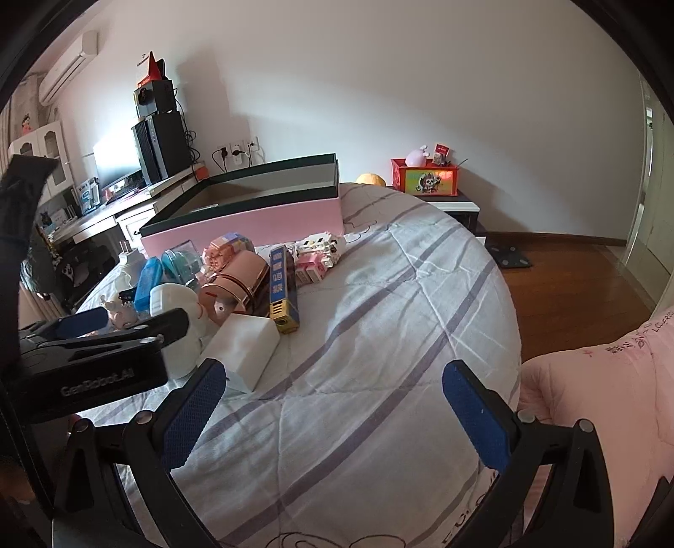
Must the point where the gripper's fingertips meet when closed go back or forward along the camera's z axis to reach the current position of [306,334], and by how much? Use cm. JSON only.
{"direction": "forward", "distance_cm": 4.7}

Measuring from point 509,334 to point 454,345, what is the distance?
0.047 m

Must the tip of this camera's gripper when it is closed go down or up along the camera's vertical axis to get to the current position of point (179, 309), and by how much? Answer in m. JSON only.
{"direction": "up", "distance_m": 0.025}

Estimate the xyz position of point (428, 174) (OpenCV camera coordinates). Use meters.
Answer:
(0.470, -0.555, 1.115)

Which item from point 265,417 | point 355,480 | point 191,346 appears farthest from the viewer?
point 191,346

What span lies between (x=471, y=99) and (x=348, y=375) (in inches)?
61.82

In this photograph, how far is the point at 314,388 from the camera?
14.1cm

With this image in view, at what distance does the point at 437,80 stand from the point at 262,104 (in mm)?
944

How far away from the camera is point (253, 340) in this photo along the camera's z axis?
15.3cm

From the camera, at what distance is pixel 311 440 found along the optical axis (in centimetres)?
11.5

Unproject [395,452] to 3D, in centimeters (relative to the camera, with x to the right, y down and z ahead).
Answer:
(3.1, 7.9, 10.5)

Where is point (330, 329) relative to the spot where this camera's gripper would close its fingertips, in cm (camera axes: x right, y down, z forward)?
(-0.2, -0.9, 4.6)

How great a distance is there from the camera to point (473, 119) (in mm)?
1056

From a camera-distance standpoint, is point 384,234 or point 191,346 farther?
point 384,234

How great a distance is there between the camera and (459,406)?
0.085 meters

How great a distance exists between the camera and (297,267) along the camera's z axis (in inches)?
8.84

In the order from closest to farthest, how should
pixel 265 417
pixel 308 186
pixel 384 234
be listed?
1. pixel 265 417
2. pixel 384 234
3. pixel 308 186

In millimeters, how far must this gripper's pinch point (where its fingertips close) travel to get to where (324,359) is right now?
29

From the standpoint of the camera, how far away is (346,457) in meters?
0.106

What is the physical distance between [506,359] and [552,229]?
2050mm

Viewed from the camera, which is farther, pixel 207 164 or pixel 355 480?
pixel 207 164

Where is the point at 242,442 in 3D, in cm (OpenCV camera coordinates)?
(-4.7, 8.2, 11.6)

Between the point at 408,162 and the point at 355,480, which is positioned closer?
the point at 355,480

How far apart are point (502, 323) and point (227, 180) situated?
503mm

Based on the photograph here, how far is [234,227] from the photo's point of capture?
278 mm

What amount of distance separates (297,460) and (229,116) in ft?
5.064

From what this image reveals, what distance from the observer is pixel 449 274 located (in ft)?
0.674
